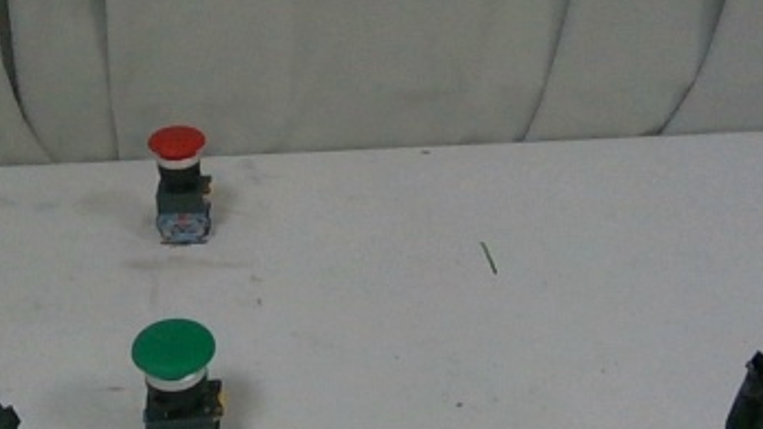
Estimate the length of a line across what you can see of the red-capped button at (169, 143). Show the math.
True span ~ 3.8 cm
Edge pixels: (148, 143), (205, 143)
Apparent span = 205 - 148 = 57 px
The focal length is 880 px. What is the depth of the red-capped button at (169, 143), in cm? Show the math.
Distance from the camera = focal length * true span / apparent span = 880 * 3.8 / 57 = 58.7 cm
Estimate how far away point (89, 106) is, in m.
0.677
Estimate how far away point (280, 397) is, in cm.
47.5
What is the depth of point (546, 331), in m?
0.520
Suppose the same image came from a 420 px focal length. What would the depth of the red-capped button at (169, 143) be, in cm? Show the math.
Distance from the camera = focal length * true span / apparent span = 420 * 3.8 / 57 = 28.0 cm
